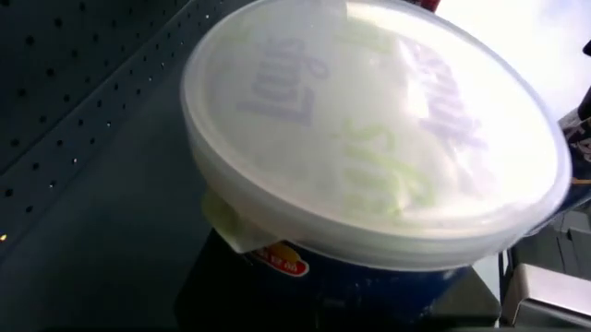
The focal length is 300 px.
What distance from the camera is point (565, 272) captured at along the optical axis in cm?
43.4

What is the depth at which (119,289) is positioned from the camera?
0.733 feet

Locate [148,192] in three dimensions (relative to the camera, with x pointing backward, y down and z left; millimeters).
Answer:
(-273, 18, 131)

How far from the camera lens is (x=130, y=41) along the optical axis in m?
0.31

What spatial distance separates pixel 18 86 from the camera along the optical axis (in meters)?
0.21

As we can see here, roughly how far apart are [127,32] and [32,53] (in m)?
0.10

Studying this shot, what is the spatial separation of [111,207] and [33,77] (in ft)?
0.36

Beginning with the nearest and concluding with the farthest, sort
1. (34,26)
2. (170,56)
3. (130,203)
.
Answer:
(34,26) → (130,203) → (170,56)

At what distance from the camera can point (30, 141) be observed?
230 millimetres

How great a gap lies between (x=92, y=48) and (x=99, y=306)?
0.21m

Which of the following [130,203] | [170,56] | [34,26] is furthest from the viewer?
[170,56]

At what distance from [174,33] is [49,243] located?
27.7 centimetres

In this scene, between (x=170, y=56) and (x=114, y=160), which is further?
(x=170, y=56)

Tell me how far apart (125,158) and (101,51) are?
0.10 meters

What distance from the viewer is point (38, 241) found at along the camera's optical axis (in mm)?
235

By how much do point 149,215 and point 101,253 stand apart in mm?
44

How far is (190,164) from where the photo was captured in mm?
295

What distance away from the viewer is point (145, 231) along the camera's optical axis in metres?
0.25

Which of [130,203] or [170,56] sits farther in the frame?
[170,56]

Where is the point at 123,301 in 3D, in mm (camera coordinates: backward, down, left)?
(-219, 93, 124)

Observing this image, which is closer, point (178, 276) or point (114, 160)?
point (178, 276)

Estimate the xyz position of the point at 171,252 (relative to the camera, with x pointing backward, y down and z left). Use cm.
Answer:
(-24.3, 6.4, 9.9)

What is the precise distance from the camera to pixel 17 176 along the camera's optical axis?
8.79 inches
